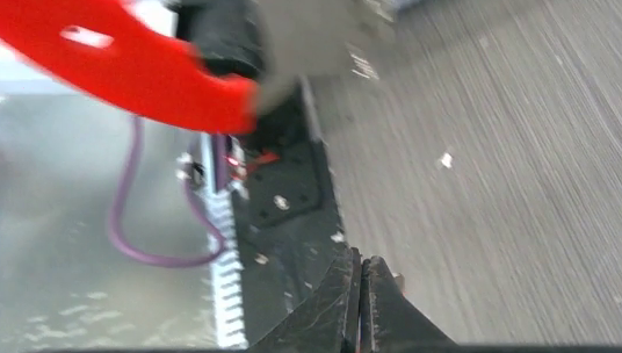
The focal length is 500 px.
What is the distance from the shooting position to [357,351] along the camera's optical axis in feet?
0.259

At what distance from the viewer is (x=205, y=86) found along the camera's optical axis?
16.2 cm

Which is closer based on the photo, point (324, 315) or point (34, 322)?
point (324, 315)

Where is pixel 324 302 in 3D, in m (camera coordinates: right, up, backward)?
(0.003, -0.026, -0.101)

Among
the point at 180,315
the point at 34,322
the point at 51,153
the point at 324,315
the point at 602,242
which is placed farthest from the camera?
the point at 51,153

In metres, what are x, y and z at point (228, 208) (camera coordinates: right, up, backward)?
(-0.076, -0.031, -0.484)

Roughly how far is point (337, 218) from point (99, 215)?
279 mm

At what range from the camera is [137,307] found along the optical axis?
479mm

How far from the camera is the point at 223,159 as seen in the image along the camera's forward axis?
516mm

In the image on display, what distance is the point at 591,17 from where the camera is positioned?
407 millimetres

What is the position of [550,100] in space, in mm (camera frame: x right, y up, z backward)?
(195, 62, -391)

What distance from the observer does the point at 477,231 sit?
369 mm

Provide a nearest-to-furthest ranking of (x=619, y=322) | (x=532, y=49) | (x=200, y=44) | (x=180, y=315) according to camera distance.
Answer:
(x=619, y=322) → (x=200, y=44) → (x=532, y=49) → (x=180, y=315)

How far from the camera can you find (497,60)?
43.0 centimetres

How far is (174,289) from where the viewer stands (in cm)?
46.9

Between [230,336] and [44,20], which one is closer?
[44,20]

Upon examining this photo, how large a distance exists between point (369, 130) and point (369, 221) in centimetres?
8.9

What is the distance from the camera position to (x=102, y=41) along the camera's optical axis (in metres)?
0.144

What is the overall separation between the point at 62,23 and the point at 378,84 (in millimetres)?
368

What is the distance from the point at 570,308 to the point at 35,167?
0.612 metres

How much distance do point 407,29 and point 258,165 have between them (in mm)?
196

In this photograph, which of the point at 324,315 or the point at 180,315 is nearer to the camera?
the point at 324,315

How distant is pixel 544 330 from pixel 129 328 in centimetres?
35.9
